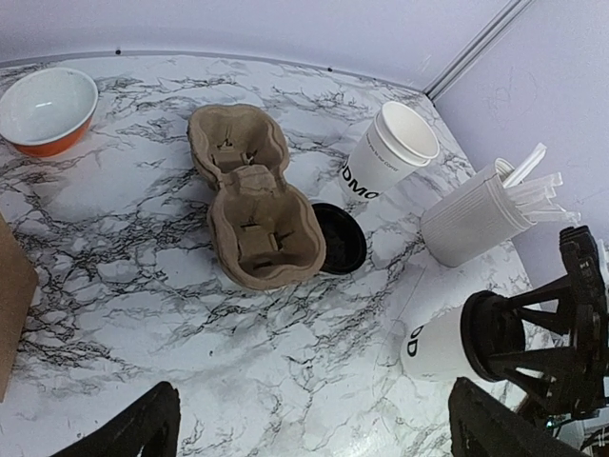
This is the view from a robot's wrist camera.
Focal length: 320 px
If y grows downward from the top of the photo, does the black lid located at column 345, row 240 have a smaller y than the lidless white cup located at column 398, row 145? no
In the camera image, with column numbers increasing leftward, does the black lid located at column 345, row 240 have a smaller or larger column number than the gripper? smaller
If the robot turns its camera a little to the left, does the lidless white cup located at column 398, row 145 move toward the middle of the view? no
